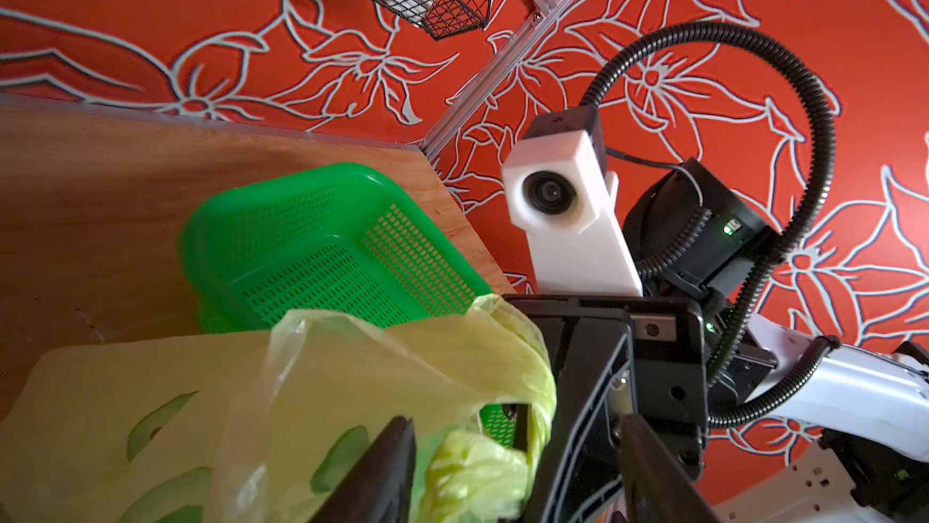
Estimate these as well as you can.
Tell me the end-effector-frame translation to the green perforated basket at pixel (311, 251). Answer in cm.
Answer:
The gripper should go 24.9 cm left, 12.9 cm down and 31.0 cm forward.
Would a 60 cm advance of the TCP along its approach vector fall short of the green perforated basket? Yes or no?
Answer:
No.
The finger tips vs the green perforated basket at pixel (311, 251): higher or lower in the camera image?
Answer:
In the camera image, the finger tips appear lower than the green perforated basket at pixel (311, 251).
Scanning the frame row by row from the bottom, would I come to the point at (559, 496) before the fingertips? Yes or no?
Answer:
Yes.
